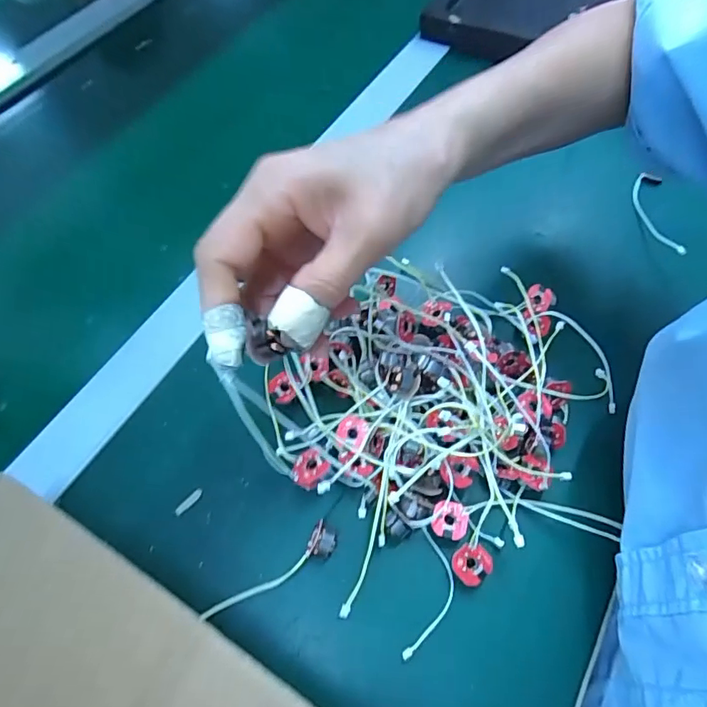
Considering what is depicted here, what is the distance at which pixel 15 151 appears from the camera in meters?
0.53

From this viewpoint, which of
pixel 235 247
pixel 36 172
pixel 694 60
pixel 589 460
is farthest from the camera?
pixel 36 172

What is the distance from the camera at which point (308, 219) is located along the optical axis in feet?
0.62

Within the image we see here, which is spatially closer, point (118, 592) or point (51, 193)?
point (118, 592)

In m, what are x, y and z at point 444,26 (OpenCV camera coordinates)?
(0.090, -0.323, 0.493)

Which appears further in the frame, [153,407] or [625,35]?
[153,407]

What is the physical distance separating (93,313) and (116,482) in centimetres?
41.7

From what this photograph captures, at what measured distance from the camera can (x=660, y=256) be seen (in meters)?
0.37

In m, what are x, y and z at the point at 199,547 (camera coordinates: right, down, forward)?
(-0.087, 0.109, 0.281)

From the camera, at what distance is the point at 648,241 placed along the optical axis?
380 mm

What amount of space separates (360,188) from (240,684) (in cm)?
20.2

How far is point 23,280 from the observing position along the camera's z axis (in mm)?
578

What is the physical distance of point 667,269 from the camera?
1.193 ft

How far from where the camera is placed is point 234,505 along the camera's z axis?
0.953 feet

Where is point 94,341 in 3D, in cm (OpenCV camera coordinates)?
(-33.9, -1.5, 65.2)

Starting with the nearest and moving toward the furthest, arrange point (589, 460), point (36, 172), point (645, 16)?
1. point (645, 16)
2. point (589, 460)
3. point (36, 172)

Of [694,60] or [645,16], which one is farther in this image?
[645,16]

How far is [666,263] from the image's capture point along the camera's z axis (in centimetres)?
36.5

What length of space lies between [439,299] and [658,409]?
0.494 feet

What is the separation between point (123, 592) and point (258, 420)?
11.0cm

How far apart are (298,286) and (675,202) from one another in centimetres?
32.3

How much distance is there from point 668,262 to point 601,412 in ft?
0.44

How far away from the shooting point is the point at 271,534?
28.3 cm
